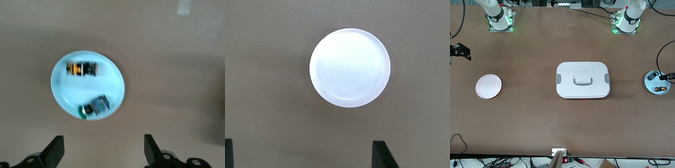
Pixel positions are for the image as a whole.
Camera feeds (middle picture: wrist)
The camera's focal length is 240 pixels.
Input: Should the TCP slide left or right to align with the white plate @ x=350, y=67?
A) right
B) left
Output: A
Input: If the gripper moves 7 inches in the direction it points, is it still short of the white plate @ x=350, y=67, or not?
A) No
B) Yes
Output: B
